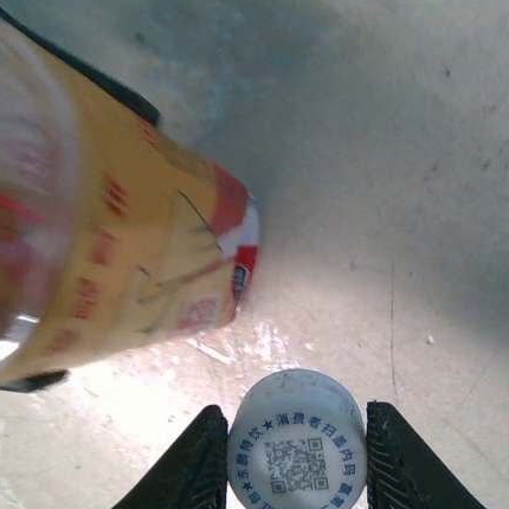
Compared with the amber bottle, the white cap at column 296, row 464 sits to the right in the photo.
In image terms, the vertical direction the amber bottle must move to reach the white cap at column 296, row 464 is down.
